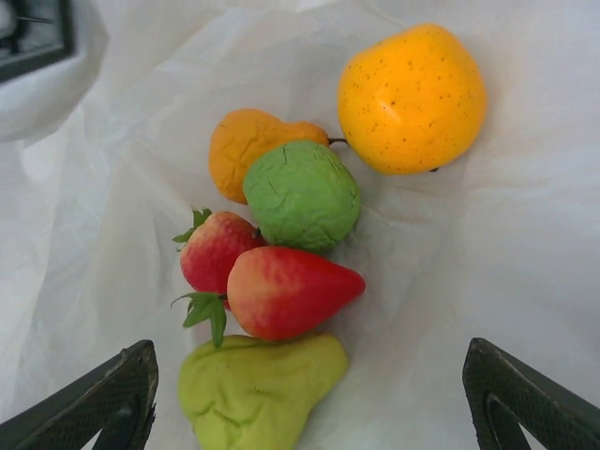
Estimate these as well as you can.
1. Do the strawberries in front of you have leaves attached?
Yes, they do.
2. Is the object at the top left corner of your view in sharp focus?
No, the object in the top left corner looks blurry.
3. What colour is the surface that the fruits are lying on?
White or pale grey.
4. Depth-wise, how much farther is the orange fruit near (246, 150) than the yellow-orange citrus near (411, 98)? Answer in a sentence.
It's 7 centimeters deeper.
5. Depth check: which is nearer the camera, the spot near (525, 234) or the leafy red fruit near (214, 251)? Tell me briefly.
Going with the spot near (525, 234).
